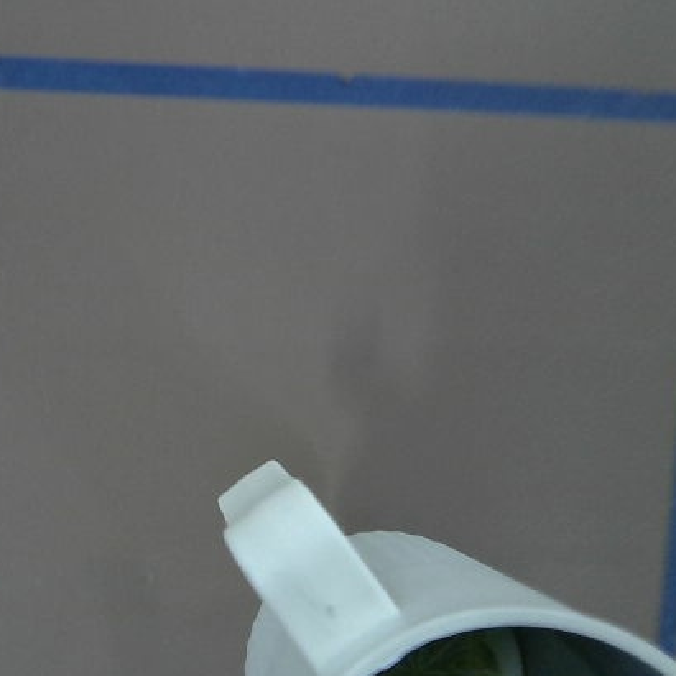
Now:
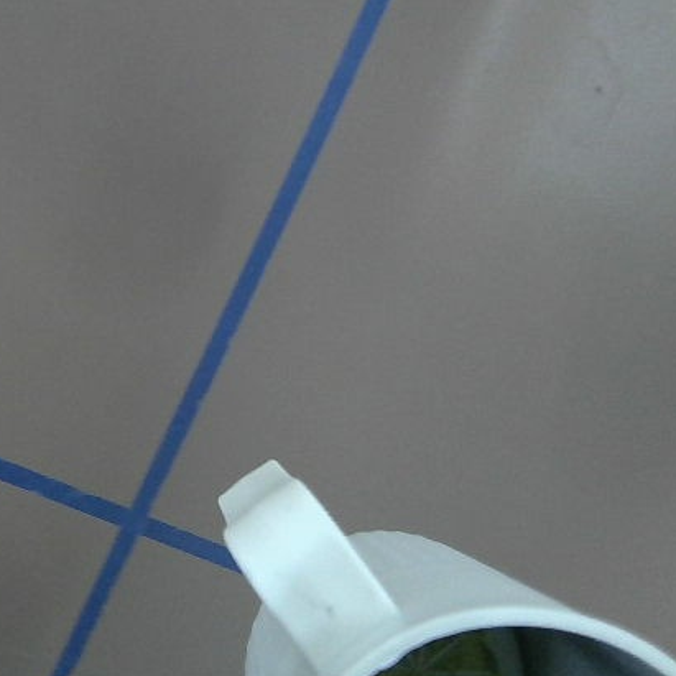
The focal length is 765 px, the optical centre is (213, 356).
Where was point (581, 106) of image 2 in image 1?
out of view
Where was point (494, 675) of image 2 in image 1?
moved
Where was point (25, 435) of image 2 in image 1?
[546, 39]
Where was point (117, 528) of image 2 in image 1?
out of view
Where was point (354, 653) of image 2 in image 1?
moved
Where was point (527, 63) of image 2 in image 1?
out of view
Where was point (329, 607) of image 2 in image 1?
moved
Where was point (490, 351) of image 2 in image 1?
out of view
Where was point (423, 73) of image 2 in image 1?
out of view
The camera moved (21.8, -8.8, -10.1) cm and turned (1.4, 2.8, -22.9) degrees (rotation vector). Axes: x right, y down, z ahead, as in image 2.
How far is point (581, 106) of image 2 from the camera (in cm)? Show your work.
Match in image 1: out of view, so can't triangulate
Estimated depth ≈ 37.5 cm
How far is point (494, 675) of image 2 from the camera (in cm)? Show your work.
Match in image 1: it moved, so can't triangulate
Estimated depth ≈ 20.3 cm
